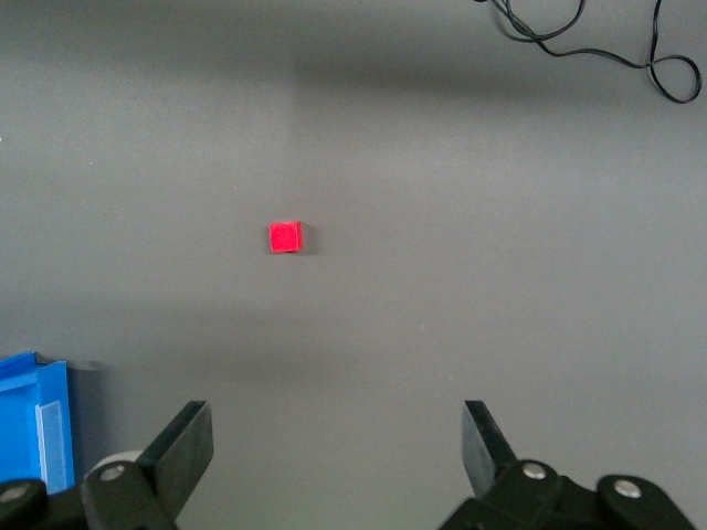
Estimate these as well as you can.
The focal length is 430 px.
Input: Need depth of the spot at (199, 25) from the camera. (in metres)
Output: 0.544 m
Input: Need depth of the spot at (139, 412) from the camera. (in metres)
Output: 0.629 m
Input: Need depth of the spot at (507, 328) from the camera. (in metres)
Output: 0.598 m
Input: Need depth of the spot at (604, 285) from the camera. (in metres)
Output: 0.585 m
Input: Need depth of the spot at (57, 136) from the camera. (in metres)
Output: 0.570 m
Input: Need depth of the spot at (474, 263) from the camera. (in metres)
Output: 0.585 m
